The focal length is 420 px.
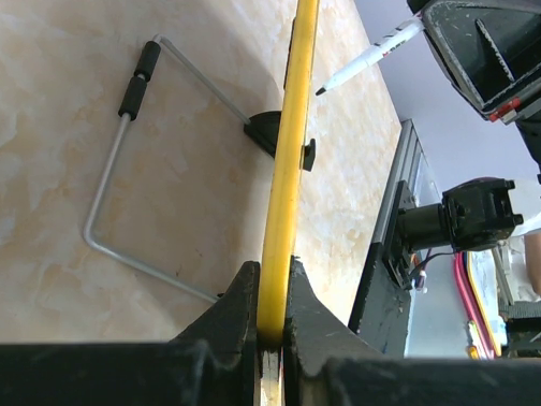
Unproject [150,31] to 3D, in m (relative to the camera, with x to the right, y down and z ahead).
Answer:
(-0.077, -0.109, 0.270)

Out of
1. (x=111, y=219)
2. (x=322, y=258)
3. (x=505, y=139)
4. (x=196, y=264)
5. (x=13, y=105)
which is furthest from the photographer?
(x=505, y=139)

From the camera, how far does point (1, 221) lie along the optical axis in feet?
0.558

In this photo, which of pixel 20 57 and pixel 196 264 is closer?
pixel 20 57

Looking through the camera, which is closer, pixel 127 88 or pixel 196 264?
pixel 127 88

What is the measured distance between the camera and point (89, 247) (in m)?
0.201

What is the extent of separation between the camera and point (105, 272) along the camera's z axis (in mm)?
206

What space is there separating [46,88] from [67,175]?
0.043 m

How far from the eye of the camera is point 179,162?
10.52 inches

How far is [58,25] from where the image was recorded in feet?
0.700

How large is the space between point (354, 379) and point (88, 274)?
0.185m

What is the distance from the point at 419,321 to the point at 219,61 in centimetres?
47.5

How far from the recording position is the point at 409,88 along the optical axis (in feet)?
2.624

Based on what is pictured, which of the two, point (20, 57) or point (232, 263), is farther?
point (232, 263)

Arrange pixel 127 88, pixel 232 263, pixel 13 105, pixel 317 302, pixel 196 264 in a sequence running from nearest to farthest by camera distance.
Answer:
pixel 317 302
pixel 13 105
pixel 127 88
pixel 196 264
pixel 232 263

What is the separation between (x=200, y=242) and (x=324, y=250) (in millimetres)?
180

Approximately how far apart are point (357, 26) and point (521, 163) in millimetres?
429

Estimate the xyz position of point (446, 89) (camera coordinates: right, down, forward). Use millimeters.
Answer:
(324, -209, 781)

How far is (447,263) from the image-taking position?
85.1 centimetres

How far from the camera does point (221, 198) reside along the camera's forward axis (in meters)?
0.295

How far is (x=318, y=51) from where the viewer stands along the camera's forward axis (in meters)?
0.512

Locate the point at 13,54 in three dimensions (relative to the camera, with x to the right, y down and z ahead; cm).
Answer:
(-11.7, -6.7, 19.0)

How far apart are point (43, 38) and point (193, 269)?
14.7 centimetres
